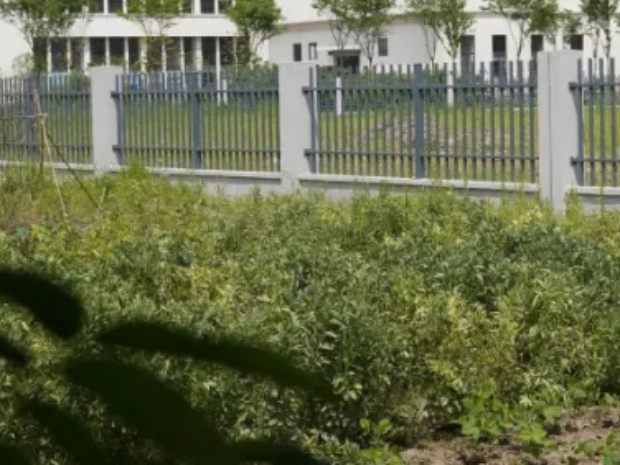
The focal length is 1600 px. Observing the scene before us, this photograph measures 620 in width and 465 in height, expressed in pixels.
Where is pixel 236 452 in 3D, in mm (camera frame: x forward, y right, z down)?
(1148, -51, 155)

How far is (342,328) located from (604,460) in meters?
1.48

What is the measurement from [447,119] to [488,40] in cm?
4804

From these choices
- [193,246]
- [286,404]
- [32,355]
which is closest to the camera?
[32,355]

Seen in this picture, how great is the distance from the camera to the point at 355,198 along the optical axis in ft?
50.3

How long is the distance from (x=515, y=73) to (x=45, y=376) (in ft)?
52.4

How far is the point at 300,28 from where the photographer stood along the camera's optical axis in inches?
2757

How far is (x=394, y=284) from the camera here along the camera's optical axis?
903 centimetres

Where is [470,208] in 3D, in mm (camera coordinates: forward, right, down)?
(13731, 1385, -204)

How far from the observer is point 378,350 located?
7.89 metres

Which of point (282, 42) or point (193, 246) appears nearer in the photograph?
point (193, 246)

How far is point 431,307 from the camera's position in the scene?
855cm

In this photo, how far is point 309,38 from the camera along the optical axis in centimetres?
6976

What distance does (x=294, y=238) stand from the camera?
11888 millimetres

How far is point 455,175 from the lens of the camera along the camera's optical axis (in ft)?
58.1

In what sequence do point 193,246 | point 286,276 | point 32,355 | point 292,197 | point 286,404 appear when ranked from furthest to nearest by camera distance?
point 292,197
point 193,246
point 286,276
point 286,404
point 32,355

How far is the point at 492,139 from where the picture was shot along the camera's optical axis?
17.2 metres

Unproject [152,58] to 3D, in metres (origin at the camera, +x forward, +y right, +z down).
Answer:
(66.16, -6.42, -7.15)

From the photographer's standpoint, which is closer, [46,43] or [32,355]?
[32,355]

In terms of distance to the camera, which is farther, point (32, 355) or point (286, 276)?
point (286, 276)

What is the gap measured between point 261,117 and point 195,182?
1197 millimetres

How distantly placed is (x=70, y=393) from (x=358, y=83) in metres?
18.1

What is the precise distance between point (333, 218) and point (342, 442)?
250 inches
